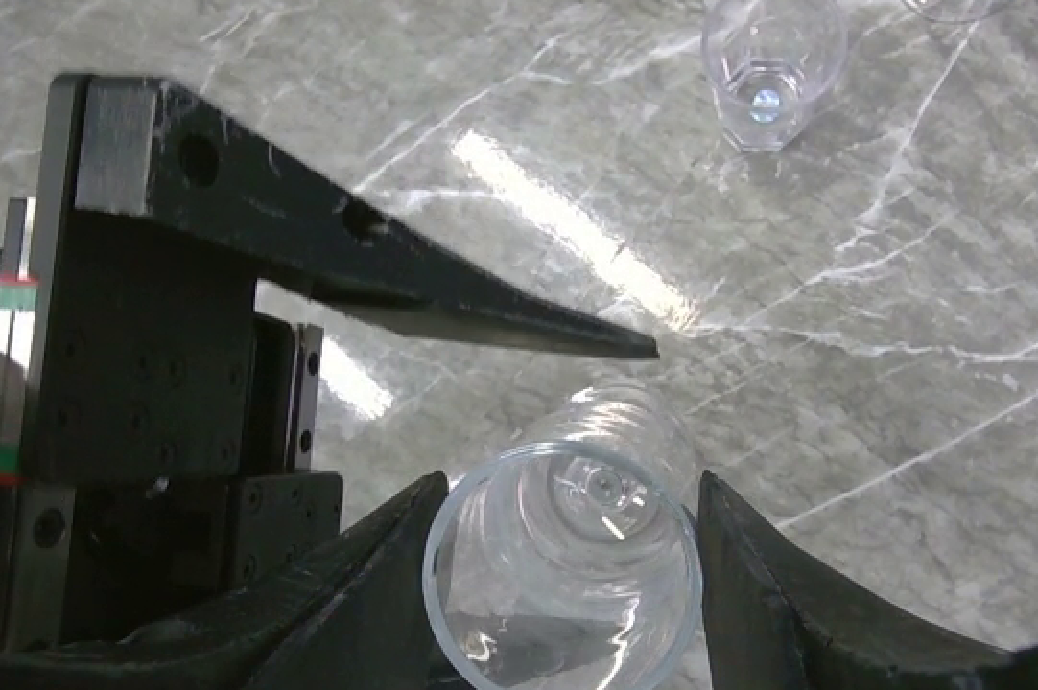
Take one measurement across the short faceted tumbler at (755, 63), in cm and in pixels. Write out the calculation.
Physical size ≈ 7.3 cm
Endpoints: (705, 63), (843, 63)
Size in pixels = 843 − 705 = 138 px
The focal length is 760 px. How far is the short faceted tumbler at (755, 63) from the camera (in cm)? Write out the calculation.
Distance from the camera = focal length × physical size / size in pixels = 760 × 7.3 / 138 = 40.2 cm
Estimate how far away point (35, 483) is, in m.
0.111
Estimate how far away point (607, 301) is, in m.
0.413
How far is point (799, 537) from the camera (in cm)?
39.1
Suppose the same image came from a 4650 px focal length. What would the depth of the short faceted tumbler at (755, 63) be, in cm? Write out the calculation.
Distance from the camera = focal length × physical size / size in pixels = 4650 × 7.3 / 138 = 246.0 cm
